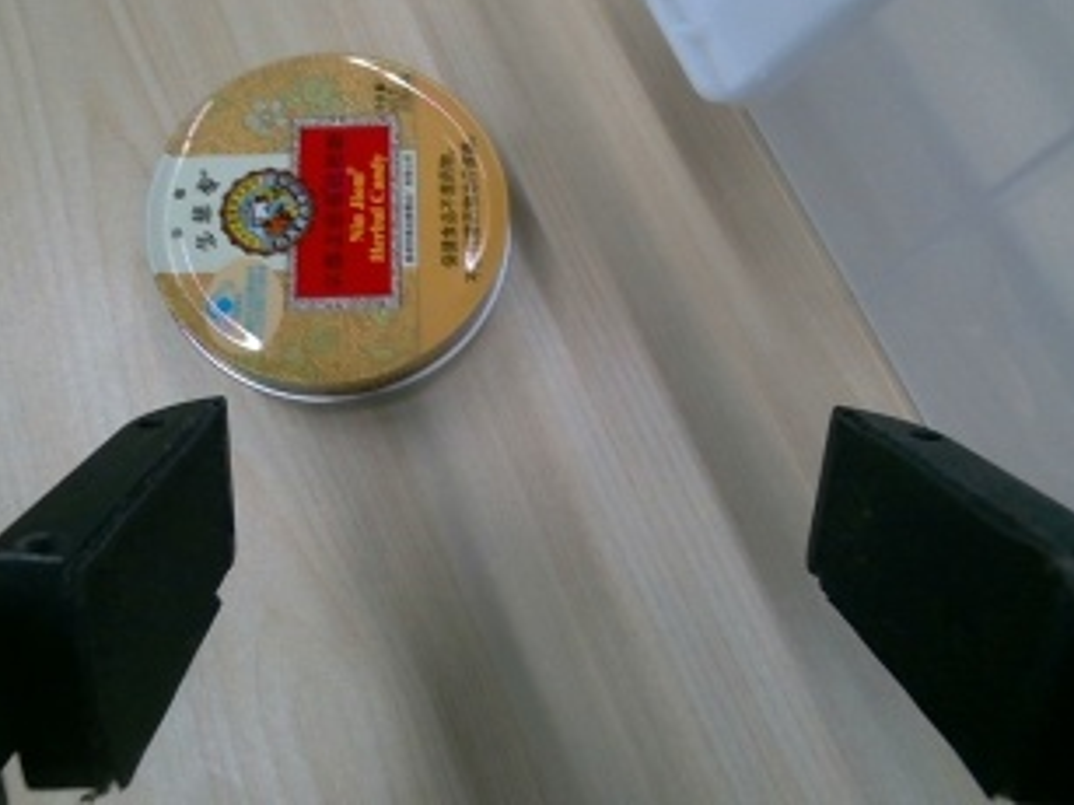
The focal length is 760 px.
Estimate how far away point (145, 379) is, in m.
0.16
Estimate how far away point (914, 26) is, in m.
0.18
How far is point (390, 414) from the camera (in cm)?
16.0
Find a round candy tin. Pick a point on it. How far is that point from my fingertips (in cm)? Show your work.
Where the fingertips would meet: pixel (506, 443), depth ≈ 11.2 cm
Round candy tin: pixel (330, 225), depth ≈ 14.6 cm
Forward = object depth - fingertip depth = 14.6 - 11.2 = 3.4 cm
Right of the fingertips ≈ -3.1 cm
Down from the fingertips ≈ -3.9 cm
Straight-line distance = sqrt(forward^2 + right^2 + down^2) = sqrt(3.4^2 + (-3.1)^2 + (-3.9)^2) = 6.0 cm
